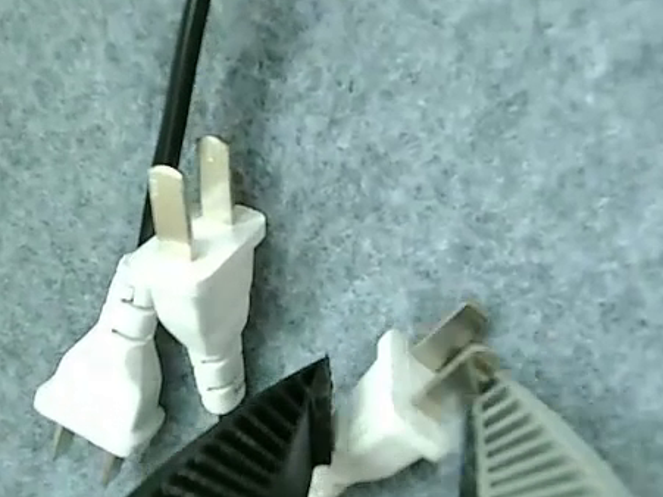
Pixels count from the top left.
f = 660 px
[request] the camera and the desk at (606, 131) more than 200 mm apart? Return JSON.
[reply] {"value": false}
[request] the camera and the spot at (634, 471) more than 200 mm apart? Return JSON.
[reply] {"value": false}
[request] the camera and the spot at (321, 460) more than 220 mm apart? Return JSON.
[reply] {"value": false}
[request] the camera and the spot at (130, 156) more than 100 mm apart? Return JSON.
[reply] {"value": true}
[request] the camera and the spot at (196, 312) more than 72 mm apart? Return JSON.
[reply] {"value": true}
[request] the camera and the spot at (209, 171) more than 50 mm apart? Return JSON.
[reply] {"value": true}
